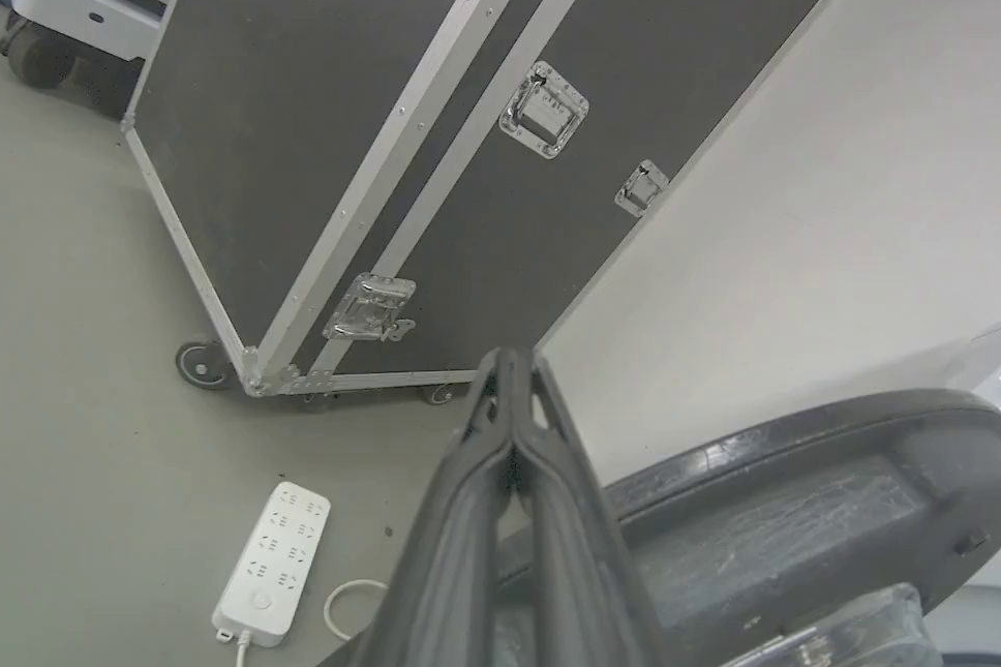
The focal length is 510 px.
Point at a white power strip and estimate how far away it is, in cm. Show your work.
Pixel: (274, 562)
Endpoints: (242, 554), (304, 584)
Size in pixels = sqrt((304 - 242)**2 + (584 - 554)**2) = 69 px
Physical size ~ 9.8 cm
Distance from the camera = focal length * physical size / size in pixels = 510 * 9.8 / 69 = 72.4 cm
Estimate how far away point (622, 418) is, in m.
1.217
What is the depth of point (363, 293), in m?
0.831
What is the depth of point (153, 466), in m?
0.752
